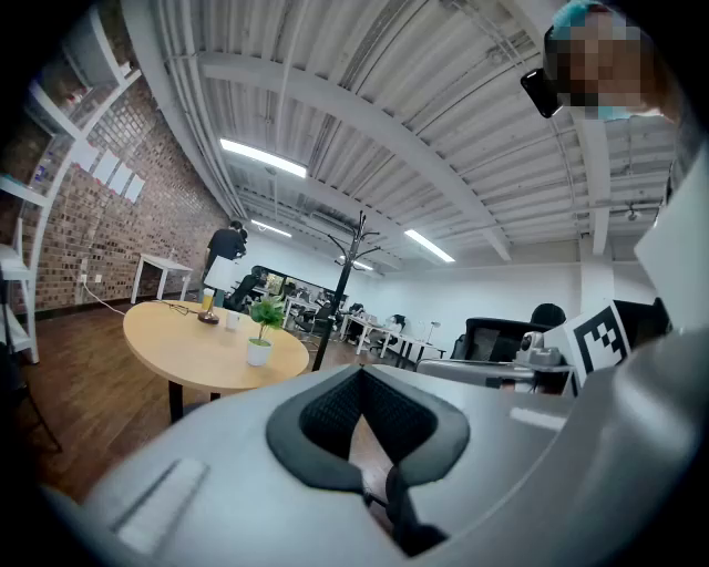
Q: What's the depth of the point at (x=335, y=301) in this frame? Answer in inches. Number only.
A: 43.8
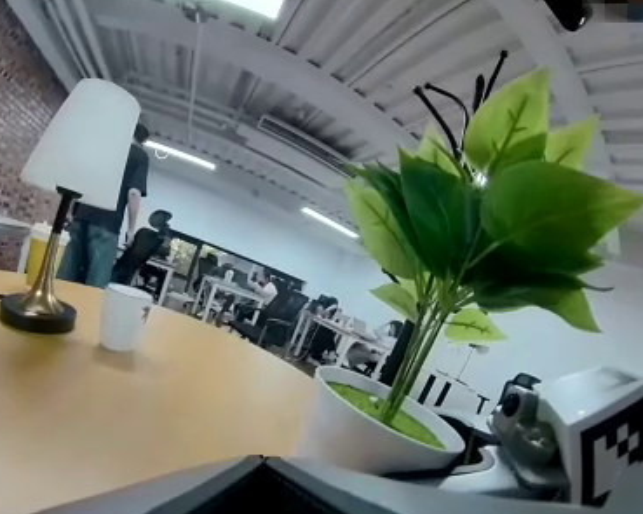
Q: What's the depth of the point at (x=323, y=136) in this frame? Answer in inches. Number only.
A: 134.5
